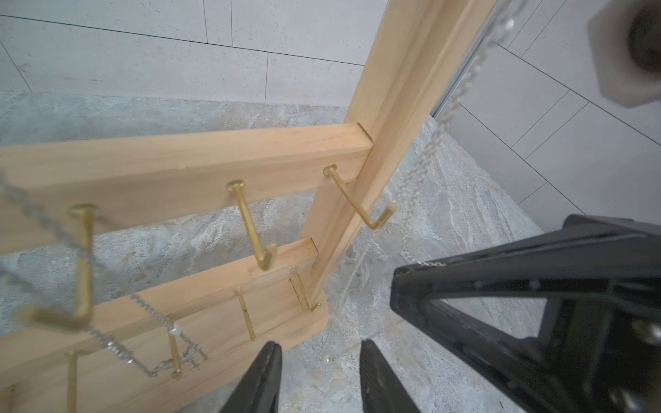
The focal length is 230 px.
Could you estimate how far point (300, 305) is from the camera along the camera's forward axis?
211 mm

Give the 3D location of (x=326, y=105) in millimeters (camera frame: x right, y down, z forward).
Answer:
(11, -227, 507)

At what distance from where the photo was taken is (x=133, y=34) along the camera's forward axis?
33.5 cm

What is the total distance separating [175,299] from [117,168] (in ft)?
0.30

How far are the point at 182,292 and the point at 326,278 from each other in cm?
9.4

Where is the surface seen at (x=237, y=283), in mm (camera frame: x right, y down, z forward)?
(-51, 38, 142)

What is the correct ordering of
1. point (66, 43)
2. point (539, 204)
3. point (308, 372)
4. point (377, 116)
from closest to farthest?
point (377, 116) → point (308, 372) → point (66, 43) → point (539, 204)

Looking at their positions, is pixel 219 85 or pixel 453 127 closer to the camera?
pixel 219 85

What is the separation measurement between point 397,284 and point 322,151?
6.3cm

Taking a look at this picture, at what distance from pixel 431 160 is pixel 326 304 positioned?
1.196 ft

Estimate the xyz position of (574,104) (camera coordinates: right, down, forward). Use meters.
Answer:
(0.448, -0.187, 0.409)

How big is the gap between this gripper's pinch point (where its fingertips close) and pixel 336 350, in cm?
13.6

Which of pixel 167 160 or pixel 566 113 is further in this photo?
pixel 566 113

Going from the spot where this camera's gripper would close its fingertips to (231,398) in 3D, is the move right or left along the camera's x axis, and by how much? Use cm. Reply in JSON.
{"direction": "left", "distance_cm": 2.6}

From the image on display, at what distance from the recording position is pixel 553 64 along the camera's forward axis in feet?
1.40

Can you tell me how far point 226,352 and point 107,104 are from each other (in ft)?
1.16

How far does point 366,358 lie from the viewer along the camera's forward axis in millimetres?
80

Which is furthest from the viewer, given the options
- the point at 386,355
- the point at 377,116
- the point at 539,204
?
the point at 539,204

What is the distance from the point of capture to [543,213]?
464mm

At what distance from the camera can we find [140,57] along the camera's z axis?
35.4cm

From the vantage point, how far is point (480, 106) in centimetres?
54.0

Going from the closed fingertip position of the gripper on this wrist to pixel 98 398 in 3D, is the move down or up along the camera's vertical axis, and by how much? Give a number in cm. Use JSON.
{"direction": "down", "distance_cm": 5.5}

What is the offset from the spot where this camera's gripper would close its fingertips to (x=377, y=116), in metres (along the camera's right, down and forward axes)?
(0.024, -0.090, 0.002)

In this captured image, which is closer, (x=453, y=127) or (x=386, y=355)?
(x=386, y=355)

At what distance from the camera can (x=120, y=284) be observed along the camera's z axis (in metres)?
0.20

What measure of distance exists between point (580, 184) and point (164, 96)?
72.0 centimetres

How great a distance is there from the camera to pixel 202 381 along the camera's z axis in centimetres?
17.0
